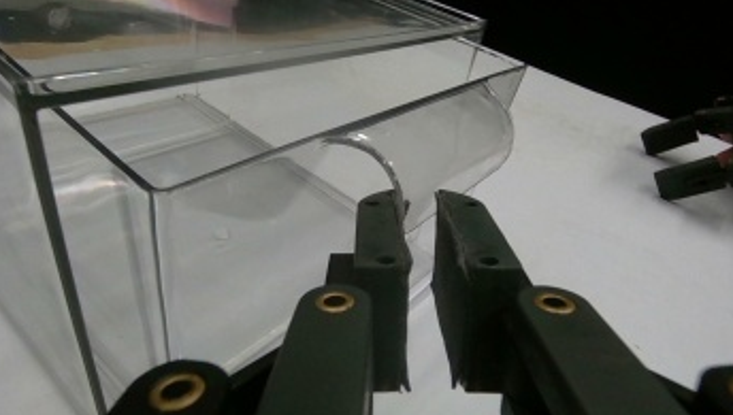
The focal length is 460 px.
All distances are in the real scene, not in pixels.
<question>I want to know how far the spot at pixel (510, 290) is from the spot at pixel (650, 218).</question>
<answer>0.295m</answer>
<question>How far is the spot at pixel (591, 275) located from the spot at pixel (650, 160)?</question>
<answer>0.212m</answer>
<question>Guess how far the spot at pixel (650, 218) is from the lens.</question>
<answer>0.315m</answer>
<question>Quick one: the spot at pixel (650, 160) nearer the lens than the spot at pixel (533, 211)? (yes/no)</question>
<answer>no</answer>
